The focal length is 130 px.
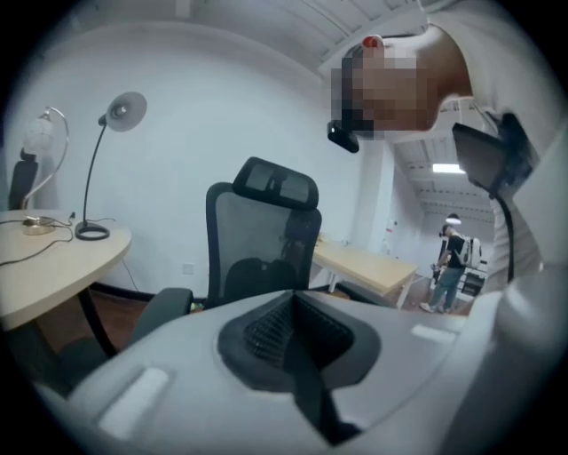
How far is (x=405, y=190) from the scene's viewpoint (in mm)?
2220

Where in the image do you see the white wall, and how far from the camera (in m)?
(196, 123), 0.653 m

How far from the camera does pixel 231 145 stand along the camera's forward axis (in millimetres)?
792

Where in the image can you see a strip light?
(449, 168)

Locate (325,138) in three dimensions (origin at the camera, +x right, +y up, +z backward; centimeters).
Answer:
(38.9, 86.0, -113.3)

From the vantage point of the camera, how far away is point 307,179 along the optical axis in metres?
0.434

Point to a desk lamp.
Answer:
[127,107]

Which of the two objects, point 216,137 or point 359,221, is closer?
point 216,137

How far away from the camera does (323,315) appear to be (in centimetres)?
7.1

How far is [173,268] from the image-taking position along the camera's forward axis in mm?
729

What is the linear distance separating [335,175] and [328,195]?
8.93 inches

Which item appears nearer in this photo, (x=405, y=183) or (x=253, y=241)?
(x=253, y=241)

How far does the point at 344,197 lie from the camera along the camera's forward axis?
1.350 meters

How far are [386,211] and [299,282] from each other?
1.640 metres

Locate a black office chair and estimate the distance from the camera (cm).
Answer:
(263, 240), 42.8 cm

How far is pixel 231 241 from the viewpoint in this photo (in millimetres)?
392

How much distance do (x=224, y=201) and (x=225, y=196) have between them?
1.4cm

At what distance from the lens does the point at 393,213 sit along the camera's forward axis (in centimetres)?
204.2

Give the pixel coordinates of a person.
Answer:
(451, 263)

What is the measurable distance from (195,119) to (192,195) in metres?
0.521

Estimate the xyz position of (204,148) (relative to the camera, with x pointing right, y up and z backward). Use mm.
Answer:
(-518, 503, -715)

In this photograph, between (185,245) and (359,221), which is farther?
(359,221)
